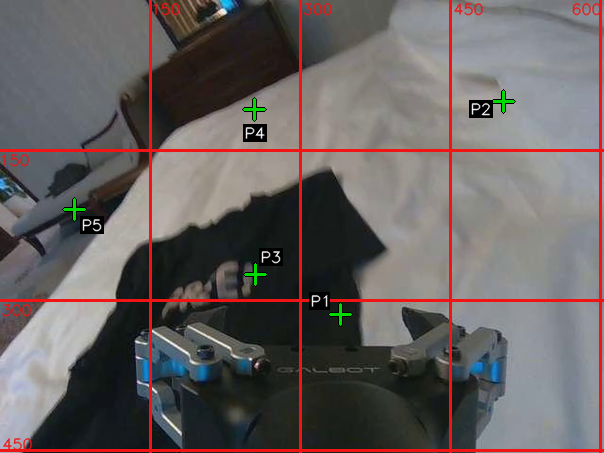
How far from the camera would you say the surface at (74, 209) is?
Around 3.305 m.
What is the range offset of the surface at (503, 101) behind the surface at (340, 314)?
My estimate is 0.175 m.
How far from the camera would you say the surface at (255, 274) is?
Roughly 0.554 m from the viewpoint.
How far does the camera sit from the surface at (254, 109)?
Maybe 1.328 m.
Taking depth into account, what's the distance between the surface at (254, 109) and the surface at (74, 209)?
About 2.726 m.
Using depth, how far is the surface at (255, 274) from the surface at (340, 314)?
Roughly 0.179 m.
